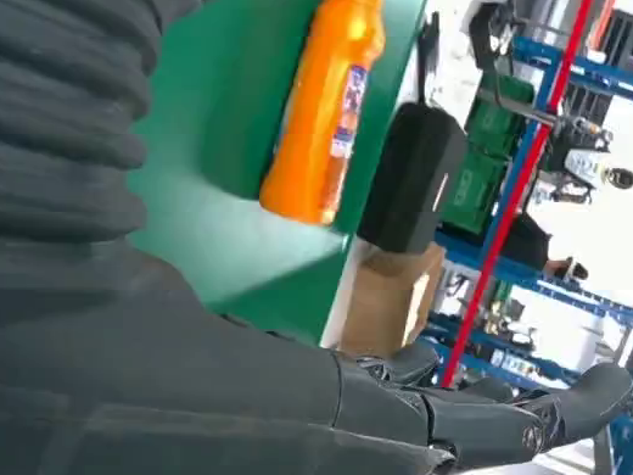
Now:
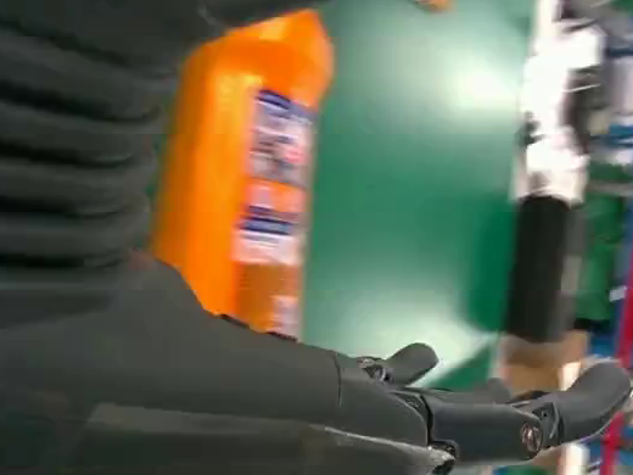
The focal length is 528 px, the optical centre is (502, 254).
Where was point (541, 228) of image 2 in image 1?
[417, 142]
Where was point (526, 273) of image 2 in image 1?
[396, 183]
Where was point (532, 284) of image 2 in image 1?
[400, 195]
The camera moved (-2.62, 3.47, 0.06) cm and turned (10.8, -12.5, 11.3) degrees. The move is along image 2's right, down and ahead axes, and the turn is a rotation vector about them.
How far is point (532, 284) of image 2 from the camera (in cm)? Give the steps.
In image 1: (400, 195)
Lens distortion: small
Corrected for the turn = (400, 195) rotated by (-10.8, 12.5, -11.3) degrees = (516, 304)
Shift in y = 304 − 284 = 20 px
Pixels from centre = 304 − 254 = 50 px
Depth = (focal length × move down − pixels from centre × move ahead) ÷ shift = (528 × 3.47 − 50 × 0.06) ÷ 20 = (1832.16 − 3) ÷ 20 = 1829.16 ÷ 20 = 91.5 cm
